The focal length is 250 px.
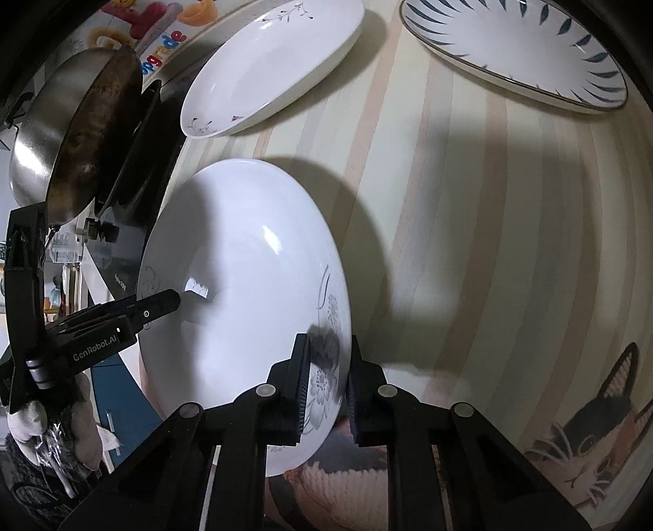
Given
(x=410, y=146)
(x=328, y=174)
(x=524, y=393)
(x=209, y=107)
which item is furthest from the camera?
(x=209, y=107)

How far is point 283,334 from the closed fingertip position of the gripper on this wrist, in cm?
2.6

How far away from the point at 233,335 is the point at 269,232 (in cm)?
7.2

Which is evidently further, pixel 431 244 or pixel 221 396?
pixel 221 396

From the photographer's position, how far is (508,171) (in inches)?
3.62

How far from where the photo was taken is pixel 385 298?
122 millimetres

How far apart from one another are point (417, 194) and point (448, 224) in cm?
2.1

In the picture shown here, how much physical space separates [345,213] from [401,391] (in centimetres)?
9.3

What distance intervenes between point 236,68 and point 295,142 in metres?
0.178

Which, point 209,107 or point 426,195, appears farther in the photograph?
point 209,107

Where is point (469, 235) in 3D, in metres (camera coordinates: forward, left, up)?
(0.103, -0.067, 0.019)

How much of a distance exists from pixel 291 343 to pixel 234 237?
78 mm

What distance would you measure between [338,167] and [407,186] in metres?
0.041

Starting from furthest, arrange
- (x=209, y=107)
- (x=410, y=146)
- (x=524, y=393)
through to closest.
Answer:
1. (x=209, y=107)
2. (x=410, y=146)
3. (x=524, y=393)

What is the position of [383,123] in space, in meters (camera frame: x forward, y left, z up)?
(0.123, -0.033, 0.088)

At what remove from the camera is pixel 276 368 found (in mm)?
91

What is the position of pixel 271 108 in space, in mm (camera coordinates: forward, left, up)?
(143, 38, 116)

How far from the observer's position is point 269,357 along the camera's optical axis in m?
0.140

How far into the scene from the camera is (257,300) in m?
0.148

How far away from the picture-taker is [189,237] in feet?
0.579

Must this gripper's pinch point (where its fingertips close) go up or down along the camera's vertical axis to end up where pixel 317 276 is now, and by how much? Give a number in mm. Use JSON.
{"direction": "up", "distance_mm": 37}

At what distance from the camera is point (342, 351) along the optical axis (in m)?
0.094

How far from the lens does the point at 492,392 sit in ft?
0.305

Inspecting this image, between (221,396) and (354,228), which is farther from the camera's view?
(221,396)

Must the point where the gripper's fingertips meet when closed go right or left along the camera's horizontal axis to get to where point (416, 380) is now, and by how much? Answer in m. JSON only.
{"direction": "right", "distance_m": 0.044}

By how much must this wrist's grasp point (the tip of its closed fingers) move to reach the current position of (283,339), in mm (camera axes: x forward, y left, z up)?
(7, 25, 2)

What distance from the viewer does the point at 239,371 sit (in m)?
0.152
